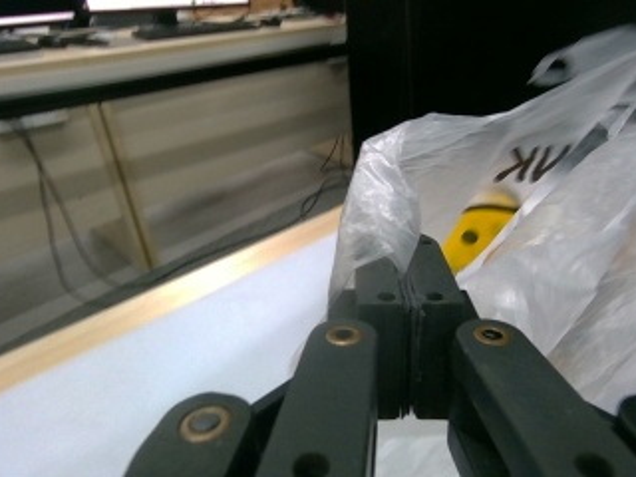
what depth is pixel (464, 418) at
0.07 m.

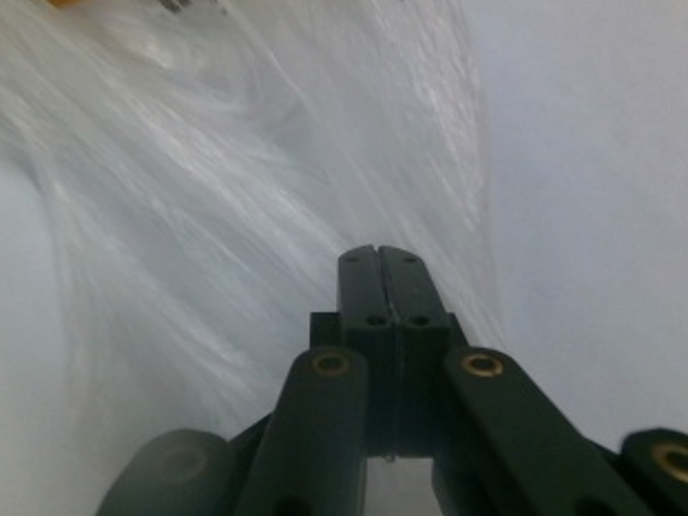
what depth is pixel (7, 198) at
0.12 m.

